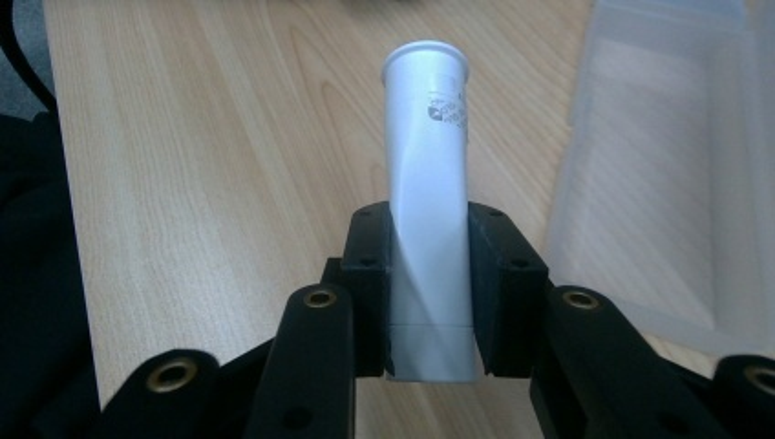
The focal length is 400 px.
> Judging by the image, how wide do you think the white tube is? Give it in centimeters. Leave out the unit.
1.9
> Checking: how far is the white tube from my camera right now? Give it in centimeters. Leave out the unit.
9.7
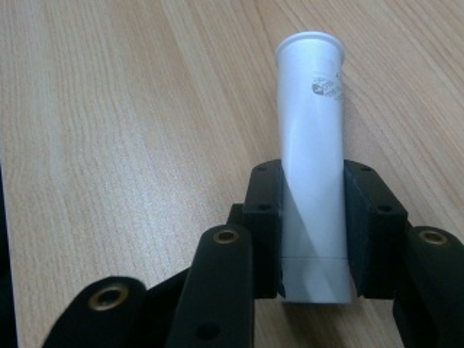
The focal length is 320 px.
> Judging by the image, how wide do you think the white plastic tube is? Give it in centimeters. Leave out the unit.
1.8
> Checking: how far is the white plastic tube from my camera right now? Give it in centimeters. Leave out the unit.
8.9
